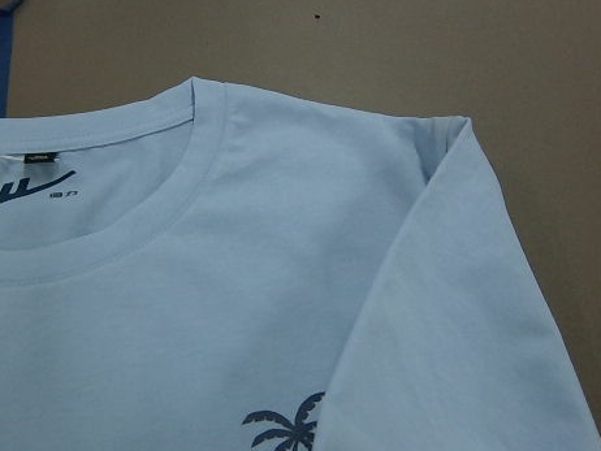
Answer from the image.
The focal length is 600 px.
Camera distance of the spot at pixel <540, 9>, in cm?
39.5 cm
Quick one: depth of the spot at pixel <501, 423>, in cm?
24.7 cm
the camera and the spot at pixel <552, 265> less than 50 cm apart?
Yes
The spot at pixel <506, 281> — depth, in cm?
28.0 cm
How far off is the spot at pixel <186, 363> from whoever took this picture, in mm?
255 mm
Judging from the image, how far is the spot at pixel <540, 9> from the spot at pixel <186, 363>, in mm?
317 mm
